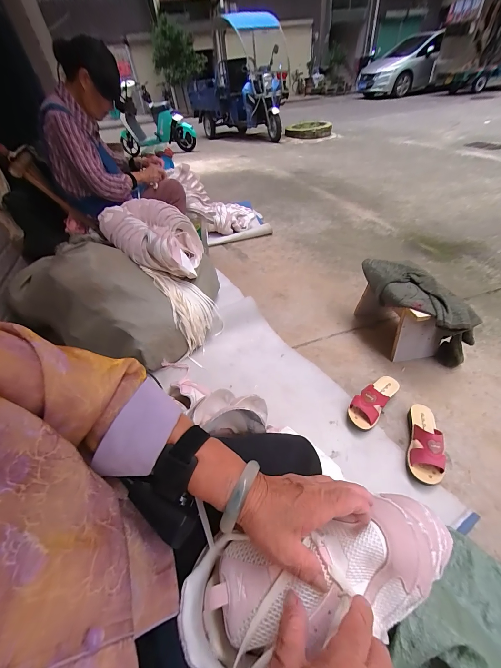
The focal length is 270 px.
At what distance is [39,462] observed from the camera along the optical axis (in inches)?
7.50

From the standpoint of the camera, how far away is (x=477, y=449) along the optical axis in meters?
0.74

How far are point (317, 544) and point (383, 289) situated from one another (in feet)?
2.82

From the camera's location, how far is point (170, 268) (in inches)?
39.78

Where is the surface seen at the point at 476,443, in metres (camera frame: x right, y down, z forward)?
(0.630, 0.306, 0.750)

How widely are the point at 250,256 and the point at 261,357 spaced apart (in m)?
0.82

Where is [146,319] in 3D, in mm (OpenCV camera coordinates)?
(-351, -47, 909)

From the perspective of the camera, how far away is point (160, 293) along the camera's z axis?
0.97 metres

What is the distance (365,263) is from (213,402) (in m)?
0.82

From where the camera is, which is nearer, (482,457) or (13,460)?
(13,460)

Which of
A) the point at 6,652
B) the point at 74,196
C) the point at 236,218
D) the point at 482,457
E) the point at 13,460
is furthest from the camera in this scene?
the point at 236,218

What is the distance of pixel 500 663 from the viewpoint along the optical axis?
17.24 inches

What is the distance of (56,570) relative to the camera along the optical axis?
0.548 ft

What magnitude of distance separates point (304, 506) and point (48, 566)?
19.1 centimetres

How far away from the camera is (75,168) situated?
3.412 feet

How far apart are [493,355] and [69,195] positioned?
5.883 feet

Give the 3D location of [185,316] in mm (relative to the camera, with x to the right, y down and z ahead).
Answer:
(-234, -64, 970)

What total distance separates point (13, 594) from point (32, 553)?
2.1 centimetres

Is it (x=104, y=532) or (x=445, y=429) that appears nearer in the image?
(x=104, y=532)

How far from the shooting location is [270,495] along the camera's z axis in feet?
0.81

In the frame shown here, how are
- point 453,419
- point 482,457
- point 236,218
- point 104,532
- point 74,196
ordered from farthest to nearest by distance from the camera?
point 236,218 → point 74,196 → point 453,419 → point 482,457 → point 104,532

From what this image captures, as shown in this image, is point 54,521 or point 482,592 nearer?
point 54,521

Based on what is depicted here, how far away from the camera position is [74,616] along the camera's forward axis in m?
0.16
